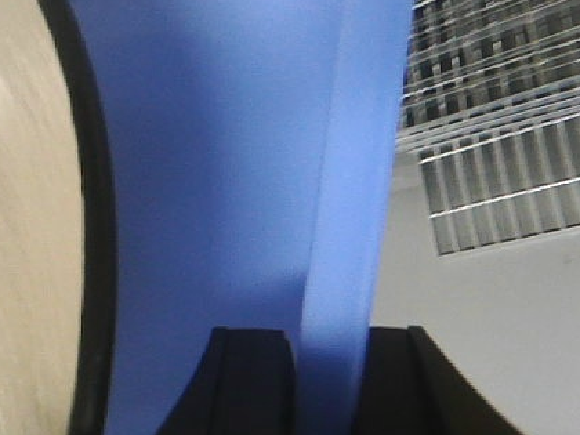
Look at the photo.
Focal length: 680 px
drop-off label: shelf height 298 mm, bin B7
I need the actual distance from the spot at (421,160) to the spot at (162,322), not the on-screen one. about 1.086 m
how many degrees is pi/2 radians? 90 degrees
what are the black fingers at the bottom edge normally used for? They're normally used to grasp and hold objects.
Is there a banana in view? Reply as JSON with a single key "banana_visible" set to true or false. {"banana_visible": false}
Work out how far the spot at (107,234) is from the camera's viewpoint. about 0.105 m
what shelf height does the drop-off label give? The label gives a shelf height of 298 mm.
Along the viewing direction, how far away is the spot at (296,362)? about 0.103 m
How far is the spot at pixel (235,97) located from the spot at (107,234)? about 0.079 m
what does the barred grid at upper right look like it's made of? It looks like it's made of metal wire or thin metal rods.
